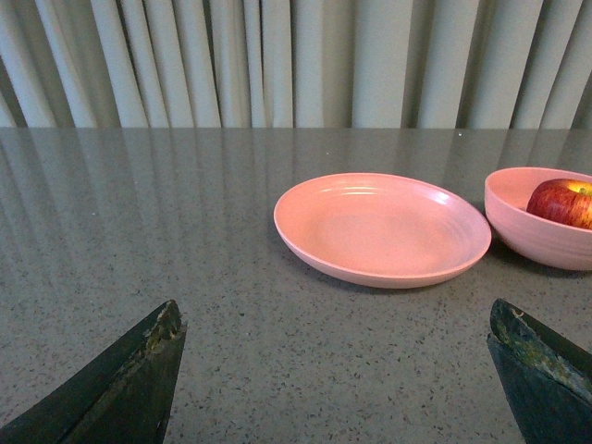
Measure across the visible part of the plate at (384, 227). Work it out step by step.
Actual size ≈ 18.3 cm
Edge pixels: (272, 215), (488, 246)
Apparent size = √((488 - 272)² + (246 - 215)²) = 218 px
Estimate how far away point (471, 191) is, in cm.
46.1
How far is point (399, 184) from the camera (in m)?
0.42
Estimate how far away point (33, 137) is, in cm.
64.5
